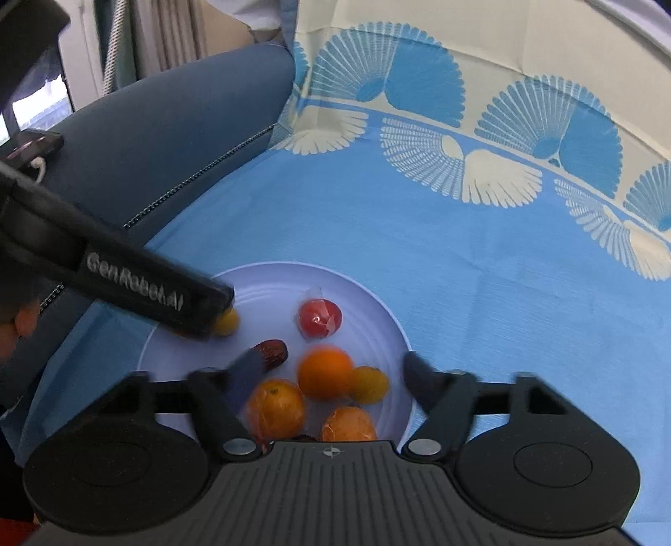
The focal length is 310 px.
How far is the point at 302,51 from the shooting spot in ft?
1.502

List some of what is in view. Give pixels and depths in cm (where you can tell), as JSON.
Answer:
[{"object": "yellow fruit", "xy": [371, 385], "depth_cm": 19.4}, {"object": "blurred orange", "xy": [325, 372], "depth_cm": 18.9}, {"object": "wrapped red fruit", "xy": [320, 320], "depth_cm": 22.9}, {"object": "phone", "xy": [31, 145]}, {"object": "plate", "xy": [378, 301], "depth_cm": 23.8}, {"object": "date", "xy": [273, 352], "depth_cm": 21.6}]

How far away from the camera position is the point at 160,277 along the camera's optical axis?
0.086m

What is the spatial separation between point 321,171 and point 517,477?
1.381 ft

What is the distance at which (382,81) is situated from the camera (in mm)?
444

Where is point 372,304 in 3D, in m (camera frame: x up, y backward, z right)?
(-0.024, -0.240, 0.028)

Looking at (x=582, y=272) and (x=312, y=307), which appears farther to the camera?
(x=582, y=272)

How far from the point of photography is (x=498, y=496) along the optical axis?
0.125 ft

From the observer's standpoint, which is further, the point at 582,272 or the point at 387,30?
the point at 387,30

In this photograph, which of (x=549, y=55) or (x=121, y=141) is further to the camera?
(x=549, y=55)

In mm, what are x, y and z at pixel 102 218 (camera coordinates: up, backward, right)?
(57, -248, -233)

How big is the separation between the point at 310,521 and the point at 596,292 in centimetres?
38.2

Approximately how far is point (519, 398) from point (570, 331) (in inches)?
9.69

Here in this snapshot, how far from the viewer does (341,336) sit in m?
0.237

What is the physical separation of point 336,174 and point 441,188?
14.3 centimetres

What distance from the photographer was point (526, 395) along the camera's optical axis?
7.2cm

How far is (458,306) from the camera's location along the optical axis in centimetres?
26.8

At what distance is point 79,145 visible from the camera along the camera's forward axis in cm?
21.4
